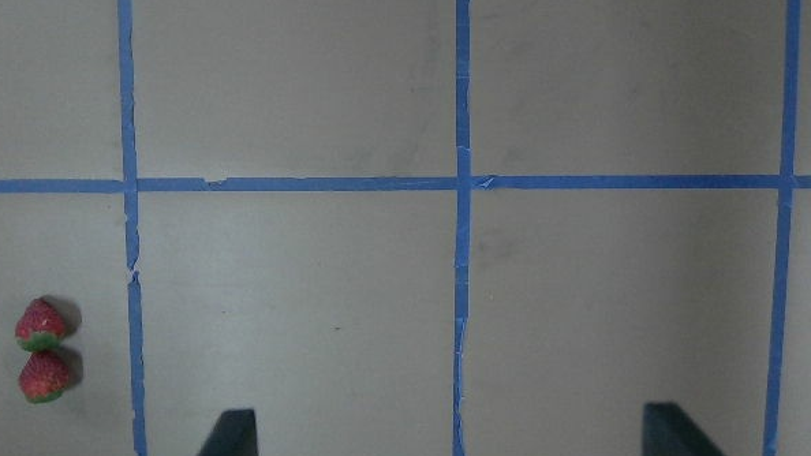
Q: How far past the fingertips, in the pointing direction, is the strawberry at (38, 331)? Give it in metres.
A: 0.280m.
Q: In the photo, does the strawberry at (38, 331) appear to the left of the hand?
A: Yes.
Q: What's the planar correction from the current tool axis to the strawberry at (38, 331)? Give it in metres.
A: Left: 0.270m and down: 0.070m.
